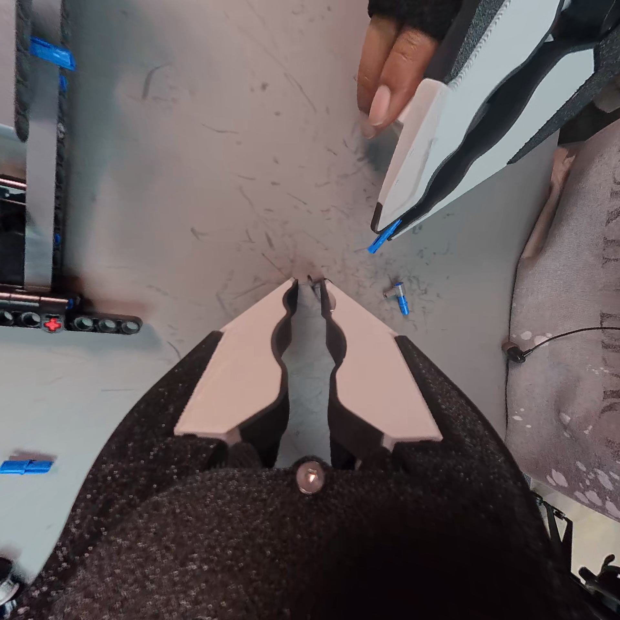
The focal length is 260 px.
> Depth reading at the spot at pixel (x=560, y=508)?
It's about 183.0 cm away.
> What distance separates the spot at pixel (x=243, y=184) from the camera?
The depth is 13.8 cm.
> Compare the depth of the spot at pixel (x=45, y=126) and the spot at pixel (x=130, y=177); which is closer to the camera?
The spot at pixel (x=45, y=126) is in front.
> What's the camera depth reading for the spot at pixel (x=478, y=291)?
It's roughly 22.1 cm from the lens.
